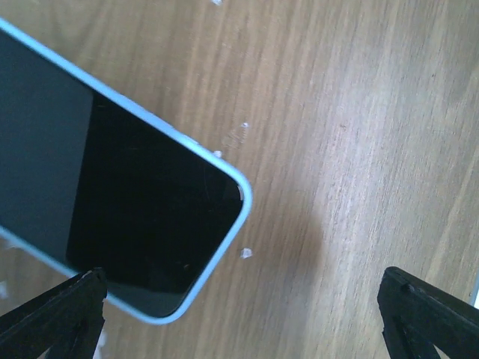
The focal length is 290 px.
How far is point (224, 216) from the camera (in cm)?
12.6
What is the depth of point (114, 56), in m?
0.12
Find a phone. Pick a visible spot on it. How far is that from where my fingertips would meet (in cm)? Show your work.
Where the fingertips would meet: at (240, 287), depth ≈ 9.5 cm
Phone: at (108, 190), depth ≈ 12.3 cm
Ahead = object depth - fingertip depth = 12.3 - 9.5 = 2.8 cm
Right of the fingertips ≈ -5.5 cm
Down from the fingertips ≈ -3.1 cm
Distance = √(ahead² + right² + down²) = √(2.8² + (-5.5)² + (-3.1)²) = 6.9 cm
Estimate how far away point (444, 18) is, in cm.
12.1
